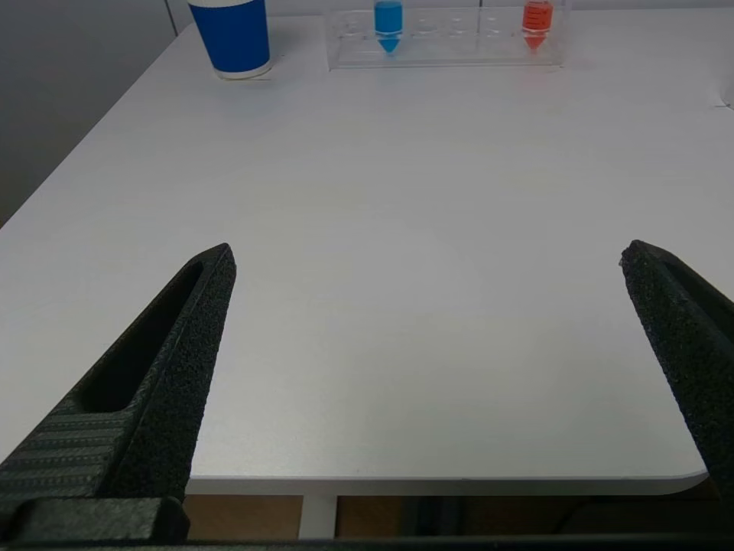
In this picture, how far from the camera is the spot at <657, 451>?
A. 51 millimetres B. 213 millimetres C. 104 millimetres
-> B.
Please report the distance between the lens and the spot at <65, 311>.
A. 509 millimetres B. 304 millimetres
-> B.
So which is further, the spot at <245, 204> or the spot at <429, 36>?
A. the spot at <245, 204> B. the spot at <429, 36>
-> B.
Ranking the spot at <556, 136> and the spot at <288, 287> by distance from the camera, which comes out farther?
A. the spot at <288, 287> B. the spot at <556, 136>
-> B.
